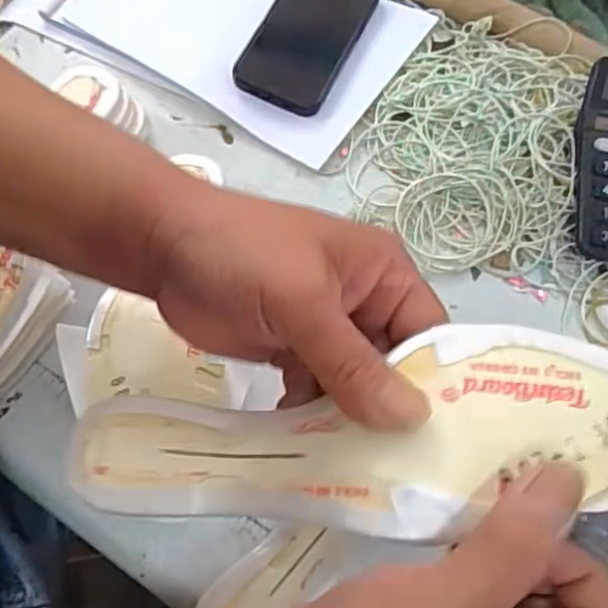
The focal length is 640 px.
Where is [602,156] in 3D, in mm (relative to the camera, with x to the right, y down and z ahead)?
(211, -103, 458)

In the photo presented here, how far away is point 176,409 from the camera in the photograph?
0.931ft

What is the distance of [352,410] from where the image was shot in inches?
9.17

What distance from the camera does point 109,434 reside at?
285 millimetres

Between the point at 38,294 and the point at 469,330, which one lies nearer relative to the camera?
the point at 469,330

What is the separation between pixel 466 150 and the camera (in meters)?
0.495

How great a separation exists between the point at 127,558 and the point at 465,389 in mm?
256

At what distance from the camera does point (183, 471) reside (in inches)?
10.62

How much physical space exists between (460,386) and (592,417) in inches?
1.91

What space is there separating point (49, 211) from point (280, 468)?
143 mm

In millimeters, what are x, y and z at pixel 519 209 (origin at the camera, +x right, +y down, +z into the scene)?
(160, -69, 478)

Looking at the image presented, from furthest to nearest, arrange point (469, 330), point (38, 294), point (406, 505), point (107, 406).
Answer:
point (38, 294) > point (107, 406) > point (469, 330) > point (406, 505)

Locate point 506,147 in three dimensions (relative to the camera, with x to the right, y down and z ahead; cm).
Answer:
(15.3, -11.7, 49.1)

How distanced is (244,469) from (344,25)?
46.5cm

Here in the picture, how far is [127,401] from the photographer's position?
0.290 meters

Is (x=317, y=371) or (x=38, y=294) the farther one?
(x=38, y=294)

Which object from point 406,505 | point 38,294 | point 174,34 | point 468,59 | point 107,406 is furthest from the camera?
point 174,34

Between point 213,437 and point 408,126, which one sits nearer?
point 213,437

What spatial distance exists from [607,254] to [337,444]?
0.987 feet

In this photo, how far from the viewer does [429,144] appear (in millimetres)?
502

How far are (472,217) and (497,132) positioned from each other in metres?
0.069

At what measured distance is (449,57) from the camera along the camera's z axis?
53.7cm

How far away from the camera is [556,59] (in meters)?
0.523
